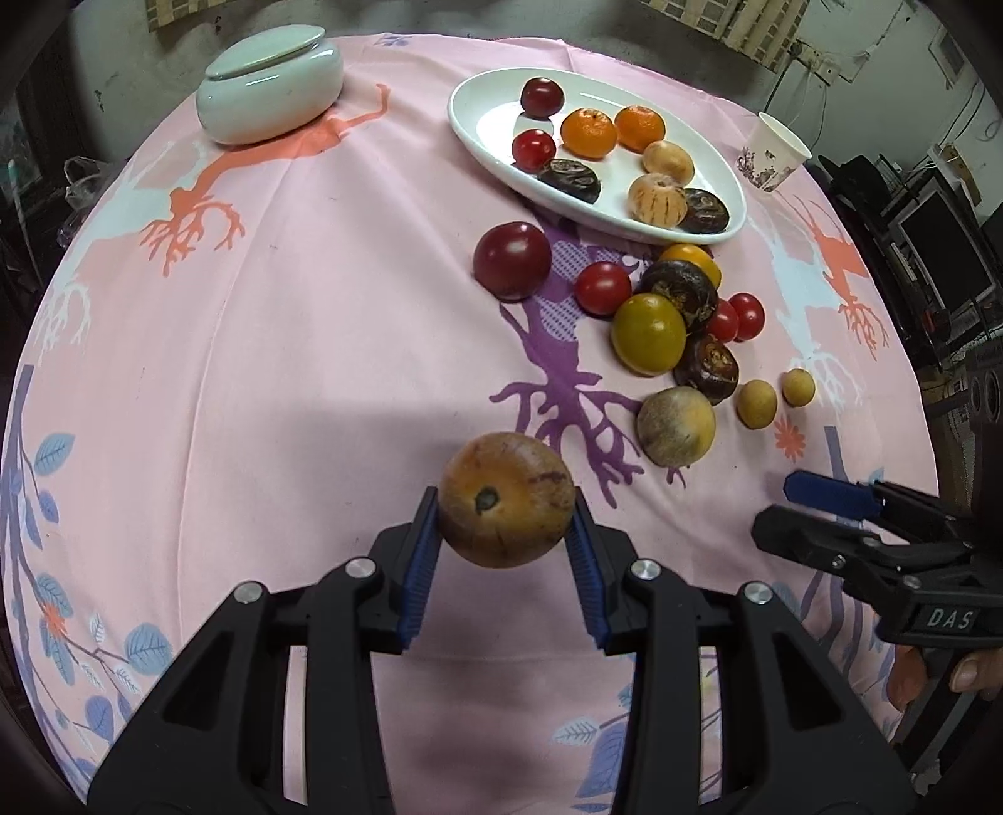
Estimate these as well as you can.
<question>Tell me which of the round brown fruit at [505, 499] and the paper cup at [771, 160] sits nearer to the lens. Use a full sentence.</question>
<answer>Of the round brown fruit at [505, 499] and the paper cup at [771, 160], the one in front from the camera's view is the round brown fruit.</answer>
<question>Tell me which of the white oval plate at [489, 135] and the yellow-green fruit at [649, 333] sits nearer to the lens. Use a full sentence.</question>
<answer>Of the white oval plate at [489, 135] and the yellow-green fruit at [649, 333], the one in front from the camera's view is the yellow-green fruit.</answer>
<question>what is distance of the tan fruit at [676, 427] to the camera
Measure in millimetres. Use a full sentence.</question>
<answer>Measured from the camera, the tan fruit at [676, 427] is 162mm away.</answer>
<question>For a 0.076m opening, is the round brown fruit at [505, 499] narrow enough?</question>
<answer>yes</answer>
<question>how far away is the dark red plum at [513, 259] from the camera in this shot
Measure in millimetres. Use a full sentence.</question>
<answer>The dark red plum at [513, 259] lies at roughly 176mm from the camera.</answer>
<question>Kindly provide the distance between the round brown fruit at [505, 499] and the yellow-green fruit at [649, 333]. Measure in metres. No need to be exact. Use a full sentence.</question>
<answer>The distance from the round brown fruit at [505, 499] to the yellow-green fruit at [649, 333] is 0.12m.</answer>
